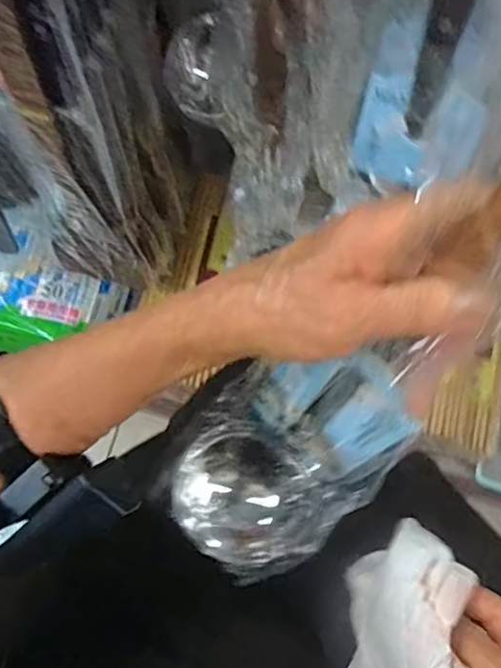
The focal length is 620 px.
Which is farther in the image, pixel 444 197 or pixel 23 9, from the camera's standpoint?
pixel 23 9

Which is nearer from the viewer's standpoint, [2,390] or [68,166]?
[2,390]

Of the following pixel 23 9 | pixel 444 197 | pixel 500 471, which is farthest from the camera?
pixel 500 471

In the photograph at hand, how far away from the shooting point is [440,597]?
0.359 metres

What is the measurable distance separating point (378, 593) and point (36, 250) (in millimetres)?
522

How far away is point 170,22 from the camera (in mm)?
566

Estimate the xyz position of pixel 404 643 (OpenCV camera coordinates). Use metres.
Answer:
(0.092, 0.184, 0.358)

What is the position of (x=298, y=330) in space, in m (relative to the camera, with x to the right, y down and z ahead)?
(0.020, -0.001, 0.252)

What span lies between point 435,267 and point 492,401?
500mm

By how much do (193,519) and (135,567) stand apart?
0.385 ft

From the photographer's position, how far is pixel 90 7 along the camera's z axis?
41.1 cm

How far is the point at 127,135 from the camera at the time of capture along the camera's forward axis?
508mm

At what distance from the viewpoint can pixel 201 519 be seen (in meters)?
0.396

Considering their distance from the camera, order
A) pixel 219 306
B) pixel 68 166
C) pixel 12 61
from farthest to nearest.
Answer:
pixel 68 166
pixel 12 61
pixel 219 306

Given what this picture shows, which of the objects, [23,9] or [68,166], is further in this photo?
[68,166]

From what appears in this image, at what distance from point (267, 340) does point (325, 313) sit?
2.9cm

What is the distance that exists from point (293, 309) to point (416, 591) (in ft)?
0.689

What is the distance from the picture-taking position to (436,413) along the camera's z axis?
0.643 metres

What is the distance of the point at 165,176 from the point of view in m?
0.610

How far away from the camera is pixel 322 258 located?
0.248 m

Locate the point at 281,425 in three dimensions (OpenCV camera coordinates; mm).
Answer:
(19, 58, 388)

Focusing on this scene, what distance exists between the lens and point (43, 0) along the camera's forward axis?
347 mm

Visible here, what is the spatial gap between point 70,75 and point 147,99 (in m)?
0.144
